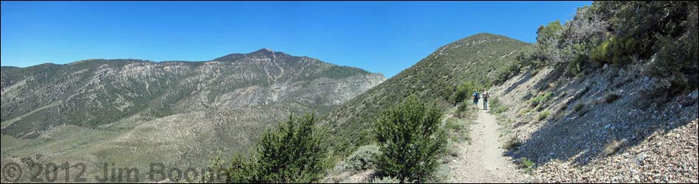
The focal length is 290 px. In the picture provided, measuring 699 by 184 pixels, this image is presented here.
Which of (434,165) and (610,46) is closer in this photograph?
(434,165)

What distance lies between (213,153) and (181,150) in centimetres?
807

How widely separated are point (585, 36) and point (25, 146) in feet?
105

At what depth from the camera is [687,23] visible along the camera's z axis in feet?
35.4

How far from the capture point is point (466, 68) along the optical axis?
182ft

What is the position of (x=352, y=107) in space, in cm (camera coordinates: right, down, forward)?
(69, 316, 6147)

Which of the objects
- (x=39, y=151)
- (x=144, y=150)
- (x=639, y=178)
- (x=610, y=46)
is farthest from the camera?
(x=144, y=150)

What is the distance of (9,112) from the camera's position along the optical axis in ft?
108

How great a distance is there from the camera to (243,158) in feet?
35.0

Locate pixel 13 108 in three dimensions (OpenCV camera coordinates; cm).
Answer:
(-4724, 233, 4125)

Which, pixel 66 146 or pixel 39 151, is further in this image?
pixel 66 146

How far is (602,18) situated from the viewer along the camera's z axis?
20.3 meters

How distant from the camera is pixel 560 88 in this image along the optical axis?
18.0 metres

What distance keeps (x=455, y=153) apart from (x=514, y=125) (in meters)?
6.52

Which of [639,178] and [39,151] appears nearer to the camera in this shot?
[639,178]

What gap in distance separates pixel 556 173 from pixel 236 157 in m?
10.2

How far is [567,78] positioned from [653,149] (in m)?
13.5

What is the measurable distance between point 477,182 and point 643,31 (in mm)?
11794

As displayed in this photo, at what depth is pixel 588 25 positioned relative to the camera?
69.2 ft

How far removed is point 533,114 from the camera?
16203mm

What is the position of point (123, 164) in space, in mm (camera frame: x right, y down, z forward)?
(-38496, 12371, 50062)

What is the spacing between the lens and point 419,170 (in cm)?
868

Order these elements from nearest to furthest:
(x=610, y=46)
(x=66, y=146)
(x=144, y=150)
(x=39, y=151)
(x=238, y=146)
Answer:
(x=610, y=46) → (x=39, y=151) → (x=66, y=146) → (x=144, y=150) → (x=238, y=146)
